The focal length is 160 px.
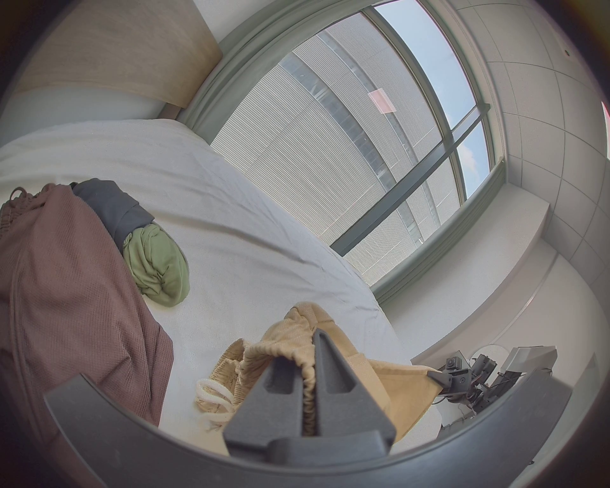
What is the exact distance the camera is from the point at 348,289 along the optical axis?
922 mm

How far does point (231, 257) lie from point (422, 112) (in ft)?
6.126

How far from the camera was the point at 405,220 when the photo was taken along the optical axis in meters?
1.505

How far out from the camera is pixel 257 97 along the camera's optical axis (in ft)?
2.704

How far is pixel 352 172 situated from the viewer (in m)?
1.249

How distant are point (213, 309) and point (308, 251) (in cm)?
65.0

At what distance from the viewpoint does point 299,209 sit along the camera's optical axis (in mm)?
1330

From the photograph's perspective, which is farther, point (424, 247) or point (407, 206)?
point (424, 247)

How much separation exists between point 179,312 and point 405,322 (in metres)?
2.224

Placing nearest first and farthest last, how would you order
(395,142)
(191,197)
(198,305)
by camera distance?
1. (198,305)
2. (191,197)
3. (395,142)

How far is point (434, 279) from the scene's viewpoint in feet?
5.589

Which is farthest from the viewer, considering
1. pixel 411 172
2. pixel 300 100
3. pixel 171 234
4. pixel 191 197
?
pixel 411 172

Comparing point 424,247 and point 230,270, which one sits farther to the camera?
point 424,247

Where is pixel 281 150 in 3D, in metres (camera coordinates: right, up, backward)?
(-0.166, 0.656, -1.053)

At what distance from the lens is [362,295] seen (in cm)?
105.0

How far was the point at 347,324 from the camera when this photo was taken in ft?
1.910

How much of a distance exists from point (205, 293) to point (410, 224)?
1843 millimetres

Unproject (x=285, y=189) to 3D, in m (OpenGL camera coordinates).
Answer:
(-0.147, 0.414, -1.218)

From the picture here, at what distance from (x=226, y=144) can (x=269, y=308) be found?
43.11 inches

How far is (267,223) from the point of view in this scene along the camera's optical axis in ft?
2.310

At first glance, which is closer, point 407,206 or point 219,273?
point 219,273

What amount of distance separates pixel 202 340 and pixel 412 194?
69.55 inches

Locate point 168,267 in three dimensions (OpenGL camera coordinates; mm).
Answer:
(-192, -33, -191)
